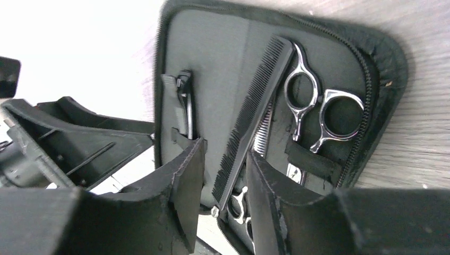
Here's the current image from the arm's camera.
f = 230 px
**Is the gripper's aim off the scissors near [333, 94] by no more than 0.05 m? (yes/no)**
no

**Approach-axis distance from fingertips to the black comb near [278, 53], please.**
around 0.052 m

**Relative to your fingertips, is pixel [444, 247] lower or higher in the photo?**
lower

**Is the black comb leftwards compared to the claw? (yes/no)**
no

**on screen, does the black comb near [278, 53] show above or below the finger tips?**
above

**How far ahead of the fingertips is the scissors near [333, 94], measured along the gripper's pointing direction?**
around 0.012 m

